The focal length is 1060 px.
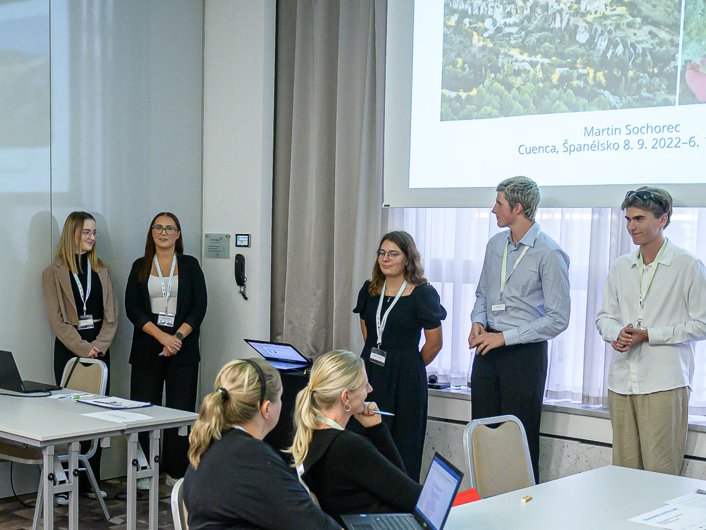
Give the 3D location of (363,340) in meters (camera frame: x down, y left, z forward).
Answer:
(0.43, -0.05, 6.11)

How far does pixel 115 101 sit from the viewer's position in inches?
265

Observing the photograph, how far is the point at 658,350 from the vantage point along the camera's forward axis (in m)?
5.04

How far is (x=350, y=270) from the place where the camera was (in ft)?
21.3

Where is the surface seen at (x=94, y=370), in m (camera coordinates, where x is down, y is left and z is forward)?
(0.58, 1.43, 5.73)

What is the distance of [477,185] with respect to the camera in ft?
19.6

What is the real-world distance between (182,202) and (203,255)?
1.28ft

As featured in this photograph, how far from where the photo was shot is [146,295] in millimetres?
6566

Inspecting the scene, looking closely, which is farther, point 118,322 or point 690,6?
point 118,322

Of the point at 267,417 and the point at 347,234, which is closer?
the point at 267,417

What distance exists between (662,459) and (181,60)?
13.0 feet

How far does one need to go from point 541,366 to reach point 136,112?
3.07 m

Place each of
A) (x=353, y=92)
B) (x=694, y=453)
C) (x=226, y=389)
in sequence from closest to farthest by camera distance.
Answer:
(x=226, y=389) → (x=694, y=453) → (x=353, y=92)

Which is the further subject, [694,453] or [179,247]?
[179,247]

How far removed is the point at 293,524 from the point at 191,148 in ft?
15.3

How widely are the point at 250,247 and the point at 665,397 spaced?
2.92 meters

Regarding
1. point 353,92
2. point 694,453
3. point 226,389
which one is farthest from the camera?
point 353,92

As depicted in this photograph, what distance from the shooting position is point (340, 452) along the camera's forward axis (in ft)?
10.4

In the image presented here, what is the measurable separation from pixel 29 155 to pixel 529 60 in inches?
114

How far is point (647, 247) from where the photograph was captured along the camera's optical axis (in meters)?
5.12

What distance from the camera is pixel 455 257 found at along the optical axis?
244 inches

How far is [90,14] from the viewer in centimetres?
657

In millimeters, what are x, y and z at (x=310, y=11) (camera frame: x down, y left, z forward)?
(-1553, 282, 6760)
